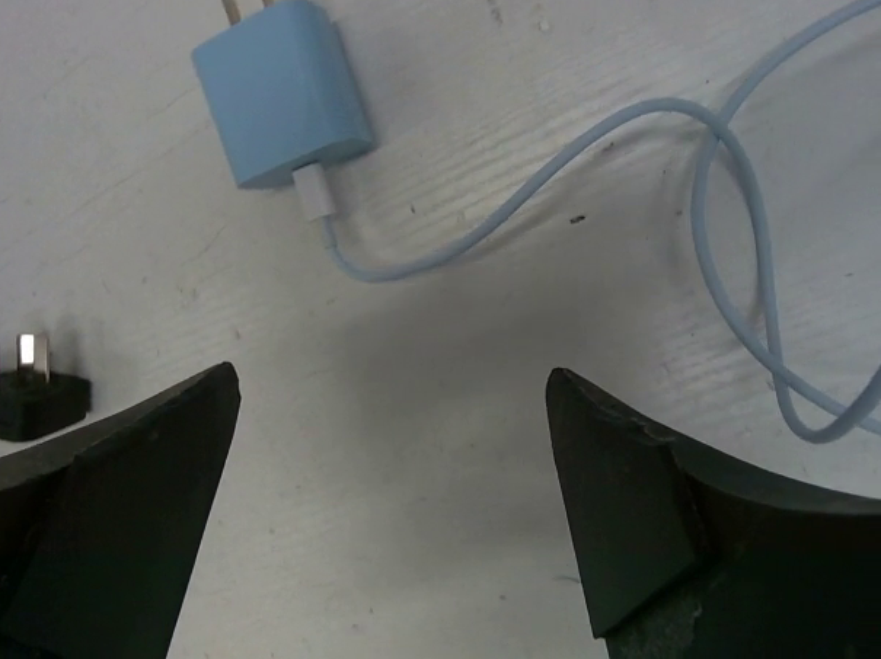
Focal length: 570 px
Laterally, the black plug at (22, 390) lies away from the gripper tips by 145 mm left.
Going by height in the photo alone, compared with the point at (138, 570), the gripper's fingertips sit higher.
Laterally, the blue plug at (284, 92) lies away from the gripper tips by 32 mm left.
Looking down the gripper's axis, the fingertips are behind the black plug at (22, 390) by 33 mm.
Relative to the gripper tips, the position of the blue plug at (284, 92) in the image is higher.
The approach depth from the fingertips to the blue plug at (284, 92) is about 71 mm.
